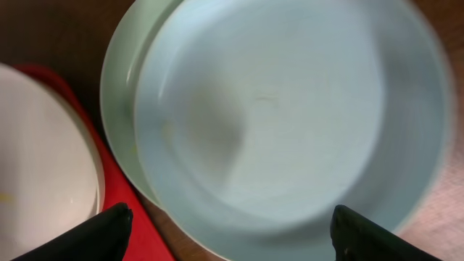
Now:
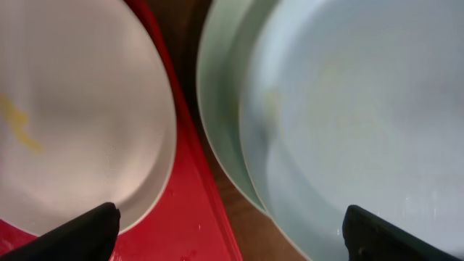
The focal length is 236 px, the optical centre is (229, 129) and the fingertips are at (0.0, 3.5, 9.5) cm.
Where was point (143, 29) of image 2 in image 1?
[51, 95]
